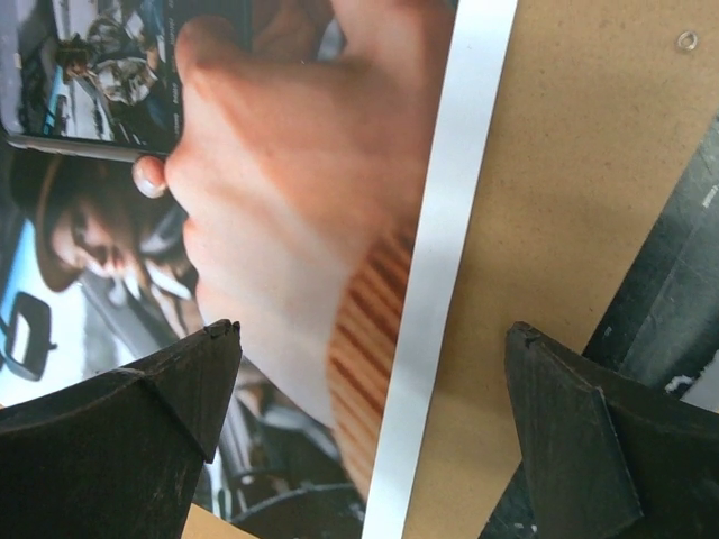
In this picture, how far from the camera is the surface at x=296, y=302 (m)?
~0.185 metres
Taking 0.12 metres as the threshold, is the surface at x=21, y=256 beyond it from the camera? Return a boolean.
true
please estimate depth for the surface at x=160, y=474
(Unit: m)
~0.100 metres
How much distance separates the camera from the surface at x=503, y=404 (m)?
~0.157 metres
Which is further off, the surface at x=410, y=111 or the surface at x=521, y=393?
the surface at x=410, y=111
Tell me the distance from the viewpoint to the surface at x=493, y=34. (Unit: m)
~0.132 metres
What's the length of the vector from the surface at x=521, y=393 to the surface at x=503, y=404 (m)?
~0.032 metres
